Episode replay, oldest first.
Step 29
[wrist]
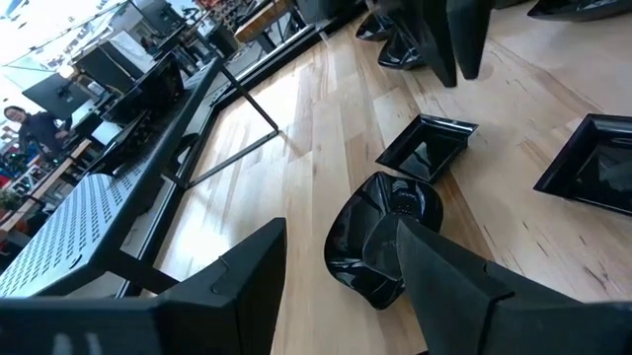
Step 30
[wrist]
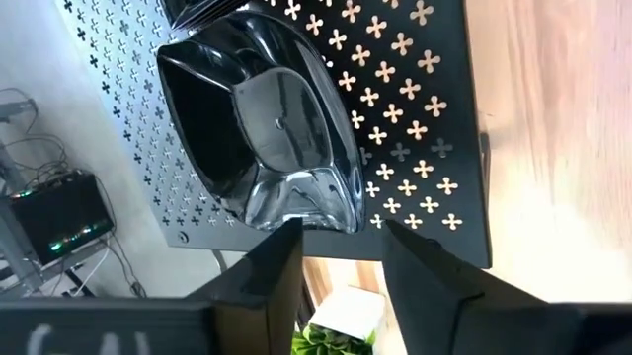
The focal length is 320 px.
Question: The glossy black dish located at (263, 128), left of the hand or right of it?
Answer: left

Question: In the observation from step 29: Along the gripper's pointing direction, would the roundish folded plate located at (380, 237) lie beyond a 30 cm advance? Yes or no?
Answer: no

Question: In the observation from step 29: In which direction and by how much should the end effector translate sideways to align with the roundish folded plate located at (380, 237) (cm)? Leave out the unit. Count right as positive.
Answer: +3.4

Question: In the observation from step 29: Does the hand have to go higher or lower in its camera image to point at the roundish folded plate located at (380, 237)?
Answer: down

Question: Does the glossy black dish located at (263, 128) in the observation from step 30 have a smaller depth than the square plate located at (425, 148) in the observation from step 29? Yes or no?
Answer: yes

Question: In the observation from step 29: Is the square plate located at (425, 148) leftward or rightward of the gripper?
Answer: right

